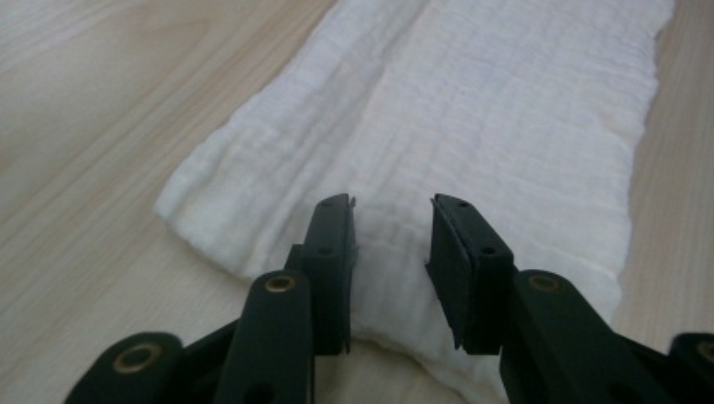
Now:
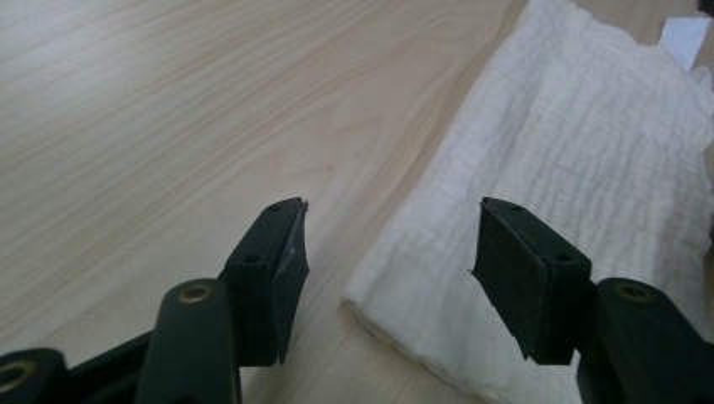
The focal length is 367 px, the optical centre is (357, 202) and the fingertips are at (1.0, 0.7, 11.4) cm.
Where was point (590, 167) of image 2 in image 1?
[505, 54]
